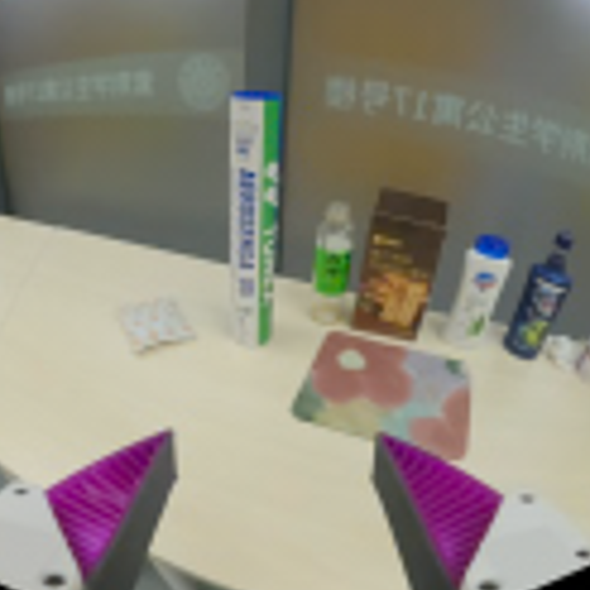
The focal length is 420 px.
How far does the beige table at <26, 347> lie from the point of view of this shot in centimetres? 61.7
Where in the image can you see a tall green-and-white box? <251, 179>
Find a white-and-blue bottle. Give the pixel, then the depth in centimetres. <482, 285>, 63.2 cm
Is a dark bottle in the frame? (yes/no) yes
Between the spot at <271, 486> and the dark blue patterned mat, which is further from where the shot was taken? not in view
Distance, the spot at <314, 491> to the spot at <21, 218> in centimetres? 126.7
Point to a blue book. not visible
